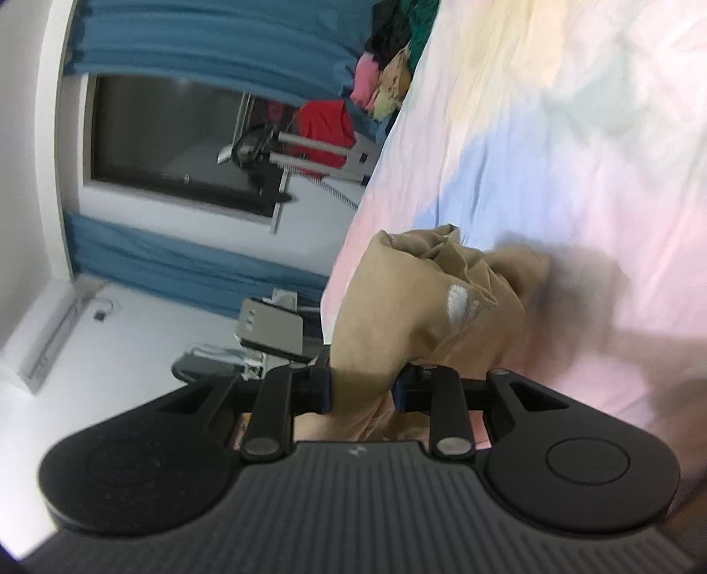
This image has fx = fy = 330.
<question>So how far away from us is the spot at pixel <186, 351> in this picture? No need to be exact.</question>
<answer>Approx. 69 in.</answer>
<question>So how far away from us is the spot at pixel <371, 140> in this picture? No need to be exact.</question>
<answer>Approx. 56 in.</answer>
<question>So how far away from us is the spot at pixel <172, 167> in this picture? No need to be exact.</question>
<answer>Approx. 68 in.</answer>
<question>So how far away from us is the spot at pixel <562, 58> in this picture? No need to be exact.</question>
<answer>Approx. 9 in.</answer>
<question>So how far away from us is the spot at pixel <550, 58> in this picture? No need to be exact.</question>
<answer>Approx. 10 in.</answer>
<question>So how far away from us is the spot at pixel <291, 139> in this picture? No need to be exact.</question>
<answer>Approx. 50 in.</answer>
